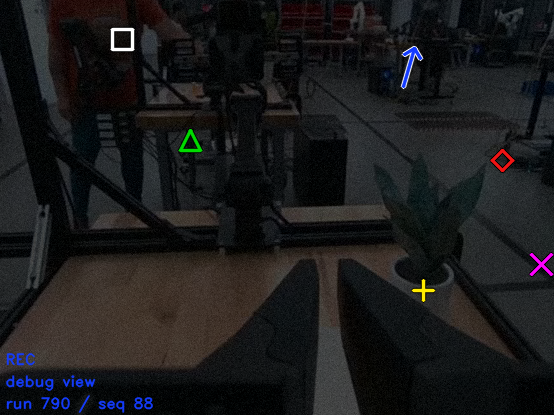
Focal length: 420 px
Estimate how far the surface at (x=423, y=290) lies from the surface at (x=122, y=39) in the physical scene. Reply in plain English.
175 centimetres
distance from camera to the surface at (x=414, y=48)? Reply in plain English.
546 centimetres, roughly.
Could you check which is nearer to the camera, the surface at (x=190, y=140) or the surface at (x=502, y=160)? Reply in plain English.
Should be the surface at (x=190, y=140).
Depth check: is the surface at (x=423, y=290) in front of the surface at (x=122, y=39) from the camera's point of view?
Yes
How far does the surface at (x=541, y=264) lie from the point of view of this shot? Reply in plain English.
Looks like 232 centimetres.
